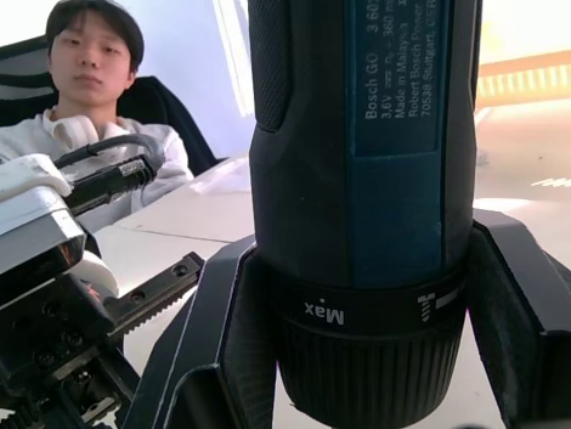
Pixel (269, 356) sits 8.4 cm from the camera.
The distance from the camera to pixel (253, 271) is 8.2 cm.
Pixel (290, 220) sits 7.3 cm from the camera.
Of pixel (57, 57) and pixel (527, 413), the more distant from the viewpoint is pixel (57, 57).
The estimated depth of pixel (238, 308) from the camera is 7.1 cm.
The distance between the lens and pixel (351, 302) is 7.3 cm.
The direct distance between pixel (290, 220) and pixel (269, 356) works out to 2.7 cm.
